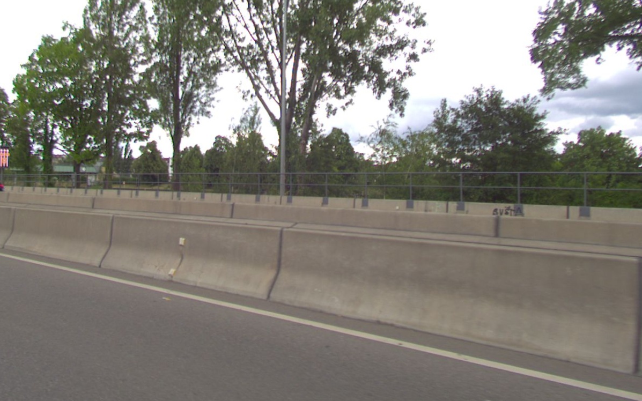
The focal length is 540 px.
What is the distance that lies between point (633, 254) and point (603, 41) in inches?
706

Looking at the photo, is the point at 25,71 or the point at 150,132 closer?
the point at 25,71

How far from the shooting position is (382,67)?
79.1 ft

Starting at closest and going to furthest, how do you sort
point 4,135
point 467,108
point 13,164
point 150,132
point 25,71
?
1. point 467,108
2. point 25,71
3. point 150,132
4. point 13,164
5. point 4,135

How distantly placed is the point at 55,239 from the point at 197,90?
24.5m

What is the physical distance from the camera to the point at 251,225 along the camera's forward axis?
6504 mm

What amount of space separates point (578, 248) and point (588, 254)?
216mm

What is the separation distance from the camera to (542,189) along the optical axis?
931 inches

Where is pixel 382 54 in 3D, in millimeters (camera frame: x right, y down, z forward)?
(2791, -6483, 24340)

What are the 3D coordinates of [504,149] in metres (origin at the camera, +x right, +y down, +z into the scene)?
(8.17, -2.27, 24.73)

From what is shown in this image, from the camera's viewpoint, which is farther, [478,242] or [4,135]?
[4,135]

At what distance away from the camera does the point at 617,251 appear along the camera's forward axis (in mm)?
4416

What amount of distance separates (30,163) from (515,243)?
50430 mm

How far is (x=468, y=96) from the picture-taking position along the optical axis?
26754mm

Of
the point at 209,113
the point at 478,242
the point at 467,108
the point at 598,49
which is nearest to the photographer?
the point at 478,242

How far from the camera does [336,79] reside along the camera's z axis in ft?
92.6

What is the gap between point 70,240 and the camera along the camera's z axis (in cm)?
881

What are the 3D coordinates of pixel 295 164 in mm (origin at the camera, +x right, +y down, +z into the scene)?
(-1299, -1791, 26857)

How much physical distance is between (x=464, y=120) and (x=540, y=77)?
266 inches

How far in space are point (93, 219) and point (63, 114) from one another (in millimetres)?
35094

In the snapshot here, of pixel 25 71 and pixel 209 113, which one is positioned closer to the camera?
pixel 209 113

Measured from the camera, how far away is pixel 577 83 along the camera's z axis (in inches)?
746

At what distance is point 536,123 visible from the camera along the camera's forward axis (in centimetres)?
2449
